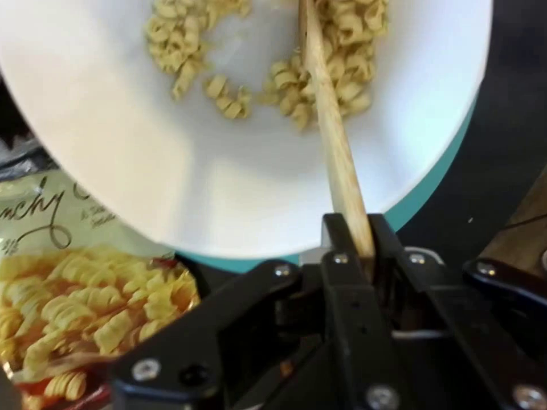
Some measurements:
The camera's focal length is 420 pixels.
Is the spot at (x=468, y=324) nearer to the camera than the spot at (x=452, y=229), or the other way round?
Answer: spot at (x=468, y=324)
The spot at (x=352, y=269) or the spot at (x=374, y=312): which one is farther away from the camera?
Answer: spot at (x=352, y=269)
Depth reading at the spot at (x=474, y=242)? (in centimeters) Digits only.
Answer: 49.4
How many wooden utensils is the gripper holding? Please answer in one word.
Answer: One
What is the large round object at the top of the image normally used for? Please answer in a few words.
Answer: Holding or serving food
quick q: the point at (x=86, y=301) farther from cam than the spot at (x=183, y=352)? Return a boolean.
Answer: true
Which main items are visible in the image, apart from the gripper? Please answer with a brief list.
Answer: Bowl, curly pieces, wooden utensil, printed food package
